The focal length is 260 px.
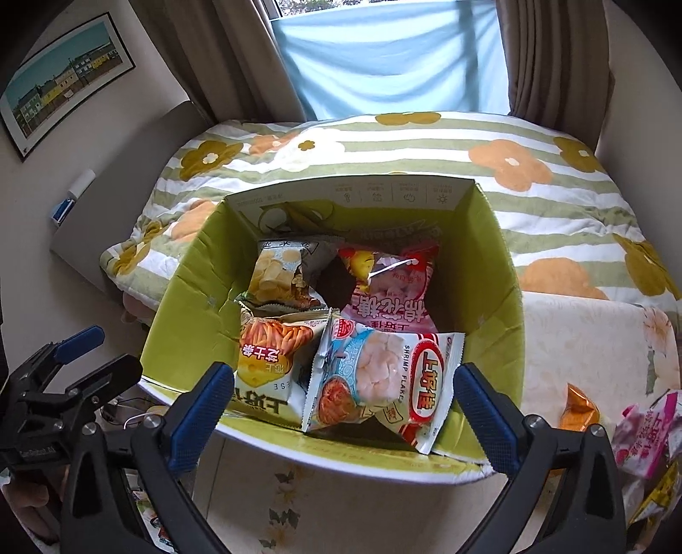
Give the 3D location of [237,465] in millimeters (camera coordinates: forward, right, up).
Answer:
(257, -130, -218)

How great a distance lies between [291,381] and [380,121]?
105.0 centimetres

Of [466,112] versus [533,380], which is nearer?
[533,380]

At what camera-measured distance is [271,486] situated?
0.241m

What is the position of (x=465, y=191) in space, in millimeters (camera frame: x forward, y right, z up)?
(226, 123, 99)

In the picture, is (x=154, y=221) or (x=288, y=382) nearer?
(x=288, y=382)

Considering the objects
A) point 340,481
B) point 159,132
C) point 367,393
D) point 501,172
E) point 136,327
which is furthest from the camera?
point 159,132

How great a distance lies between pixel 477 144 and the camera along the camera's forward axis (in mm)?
707

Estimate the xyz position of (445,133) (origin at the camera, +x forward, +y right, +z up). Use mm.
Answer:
(769, 375, 571)

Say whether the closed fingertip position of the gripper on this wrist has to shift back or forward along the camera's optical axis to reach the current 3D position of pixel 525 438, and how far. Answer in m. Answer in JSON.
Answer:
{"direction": "back", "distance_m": 0.073}

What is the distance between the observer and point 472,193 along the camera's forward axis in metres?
0.218

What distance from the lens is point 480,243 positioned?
0.678ft

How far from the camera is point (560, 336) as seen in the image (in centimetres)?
22.9

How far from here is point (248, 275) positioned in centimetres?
33.9

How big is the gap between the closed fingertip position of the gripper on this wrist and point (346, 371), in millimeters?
82

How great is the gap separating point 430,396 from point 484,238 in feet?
0.461

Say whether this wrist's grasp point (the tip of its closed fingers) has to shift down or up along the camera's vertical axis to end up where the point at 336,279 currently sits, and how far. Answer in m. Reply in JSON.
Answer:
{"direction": "up", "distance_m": 0.050}

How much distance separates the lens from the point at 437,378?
0.197 metres

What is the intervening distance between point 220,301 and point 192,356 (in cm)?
7.7

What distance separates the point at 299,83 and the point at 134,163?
0.944 meters

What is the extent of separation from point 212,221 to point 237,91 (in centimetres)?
137.7

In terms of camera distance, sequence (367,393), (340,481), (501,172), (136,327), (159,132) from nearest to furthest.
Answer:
1. (367,393)
2. (340,481)
3. (501,172)
4. (136,327)
5. (159,132)

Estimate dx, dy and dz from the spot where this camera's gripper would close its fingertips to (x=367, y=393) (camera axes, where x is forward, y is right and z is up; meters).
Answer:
(0.063, 0.019, -0.043)

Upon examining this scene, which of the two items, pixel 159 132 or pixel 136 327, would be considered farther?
pixel 159 132

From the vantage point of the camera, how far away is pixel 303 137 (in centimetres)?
94.8

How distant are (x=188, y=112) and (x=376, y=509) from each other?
5.670 feet

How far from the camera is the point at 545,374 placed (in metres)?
0.215
